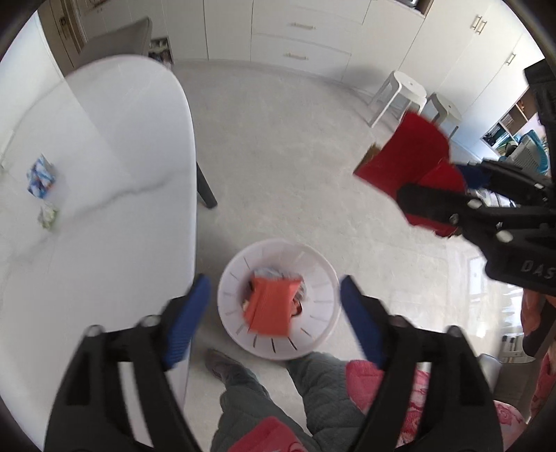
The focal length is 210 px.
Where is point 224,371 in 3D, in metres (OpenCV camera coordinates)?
(-0.200, 0.586, 0.702)

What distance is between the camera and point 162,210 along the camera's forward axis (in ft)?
0.70

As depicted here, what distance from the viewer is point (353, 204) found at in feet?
3.56

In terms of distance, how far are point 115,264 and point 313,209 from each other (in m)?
0.95

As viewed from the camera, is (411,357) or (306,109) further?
(306,109)

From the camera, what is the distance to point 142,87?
285 millimetres

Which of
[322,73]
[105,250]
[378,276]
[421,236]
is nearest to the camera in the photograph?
[105,250]

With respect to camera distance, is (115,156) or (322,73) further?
(322,73)

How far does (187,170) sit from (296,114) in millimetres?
1276

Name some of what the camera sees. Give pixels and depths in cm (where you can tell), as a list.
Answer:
- white slotted bin (323, 278): 46.8 cm
- orange wrapper (273, 306)

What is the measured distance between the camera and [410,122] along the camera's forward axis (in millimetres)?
73

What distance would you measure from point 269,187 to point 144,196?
881 mm

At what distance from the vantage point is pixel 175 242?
0.20m

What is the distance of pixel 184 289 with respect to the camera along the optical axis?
0.622ft

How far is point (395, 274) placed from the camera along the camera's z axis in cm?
97.9

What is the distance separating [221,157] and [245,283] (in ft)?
2.56

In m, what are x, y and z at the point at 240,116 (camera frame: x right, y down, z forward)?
(-0.213, -0.697, 1.231)

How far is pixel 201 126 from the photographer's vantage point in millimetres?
1182
